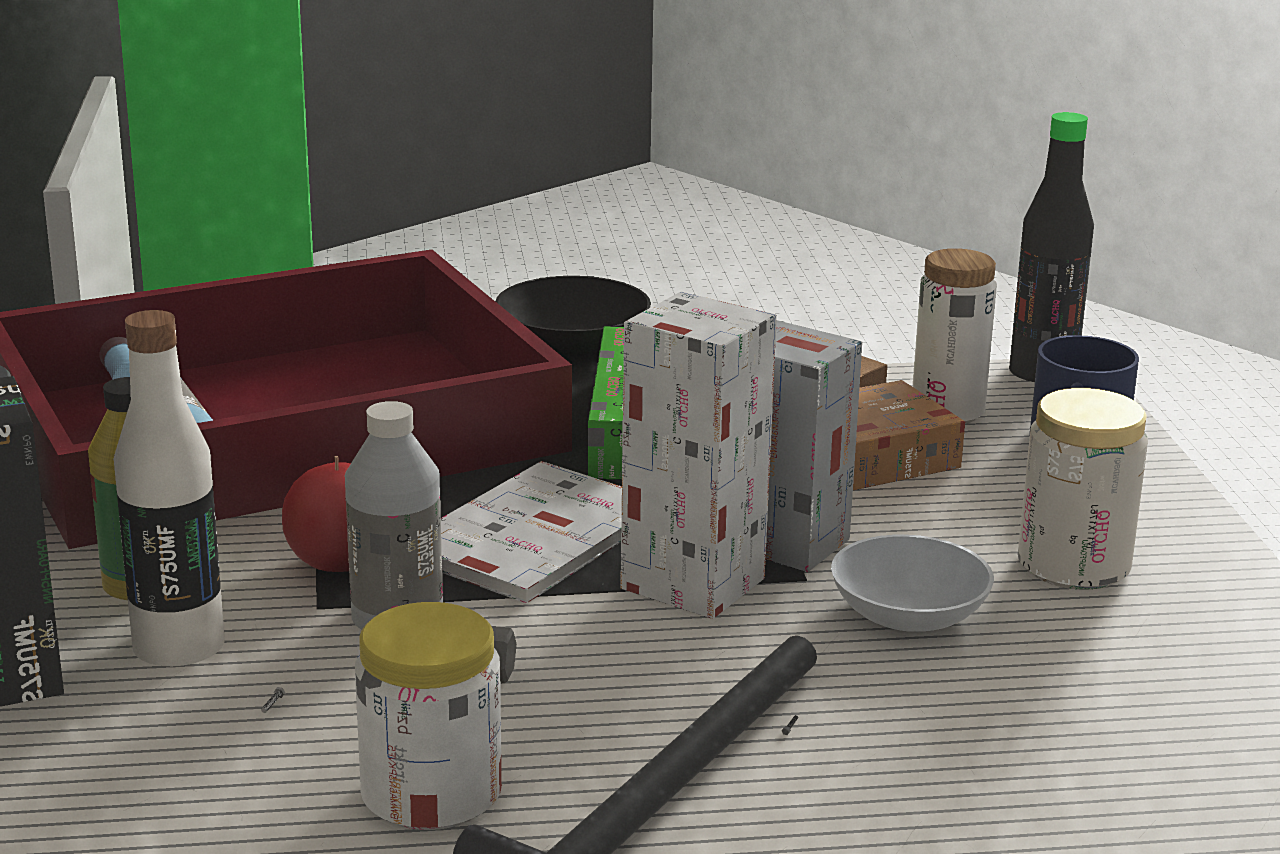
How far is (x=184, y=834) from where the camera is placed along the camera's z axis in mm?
1164

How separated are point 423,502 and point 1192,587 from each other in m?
0.550

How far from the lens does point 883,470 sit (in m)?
1.591

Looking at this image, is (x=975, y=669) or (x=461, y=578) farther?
(x=461, y=578)

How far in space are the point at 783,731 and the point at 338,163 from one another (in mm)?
3483

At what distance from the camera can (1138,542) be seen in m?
1.513

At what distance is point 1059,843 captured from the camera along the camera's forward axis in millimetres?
1170

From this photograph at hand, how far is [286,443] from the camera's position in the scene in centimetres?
152.1

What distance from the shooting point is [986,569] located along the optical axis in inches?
55.28

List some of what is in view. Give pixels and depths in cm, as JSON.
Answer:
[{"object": "bowl", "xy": [912, 581], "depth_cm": 143.9}, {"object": "jar", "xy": [955, 330], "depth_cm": 166.0}]

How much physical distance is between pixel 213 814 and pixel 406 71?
3.609m

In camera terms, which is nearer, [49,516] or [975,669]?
[975,669]

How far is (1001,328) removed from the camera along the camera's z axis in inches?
167.12

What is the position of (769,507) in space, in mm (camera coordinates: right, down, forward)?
(92, 57, 1458)

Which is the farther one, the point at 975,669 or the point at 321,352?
the point at 321,352

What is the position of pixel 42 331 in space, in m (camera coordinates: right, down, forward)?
(-0.498, -0.080, 1.702)

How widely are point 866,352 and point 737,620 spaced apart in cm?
275.7

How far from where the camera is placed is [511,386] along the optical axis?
1.592 meters
